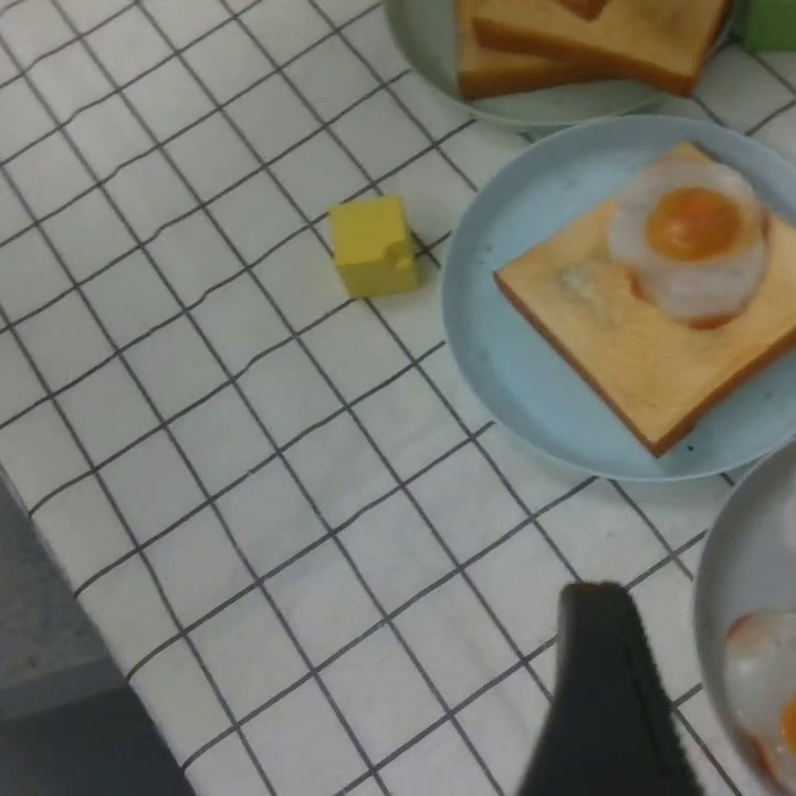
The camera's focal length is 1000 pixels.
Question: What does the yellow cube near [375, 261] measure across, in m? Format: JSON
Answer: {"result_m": 0.037}

